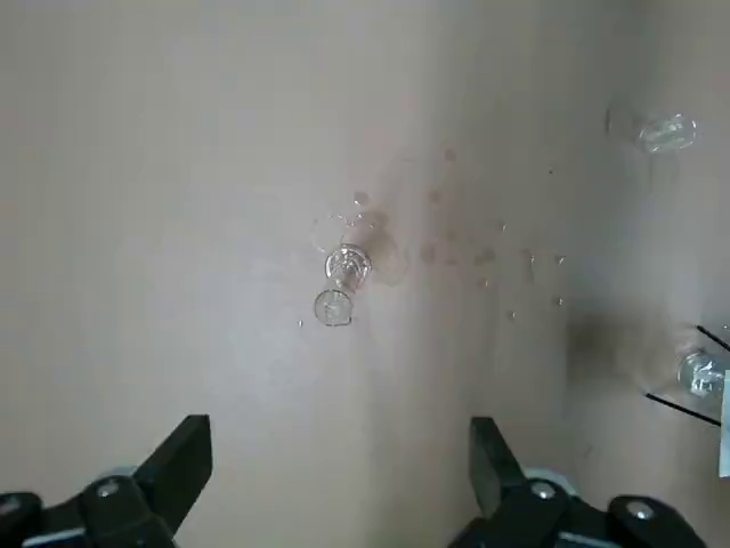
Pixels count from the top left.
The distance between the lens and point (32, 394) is 61.9cm.
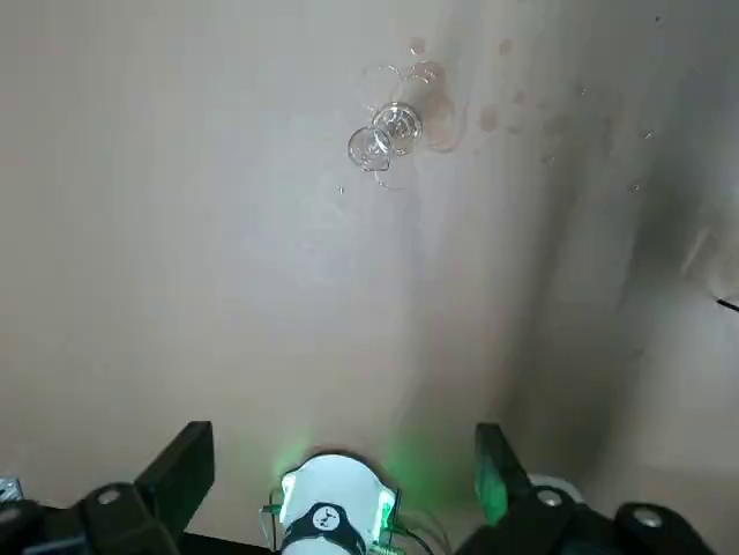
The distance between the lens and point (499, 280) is 58.4cm.
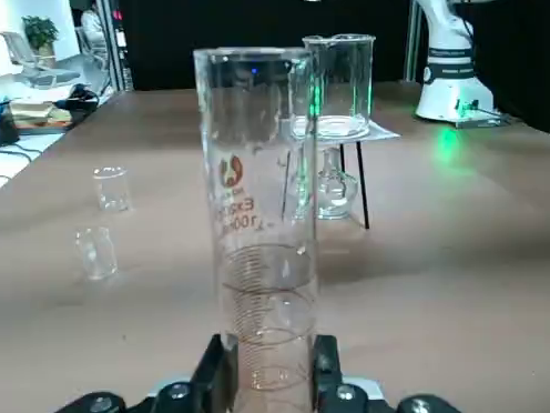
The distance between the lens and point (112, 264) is 53.0cm.
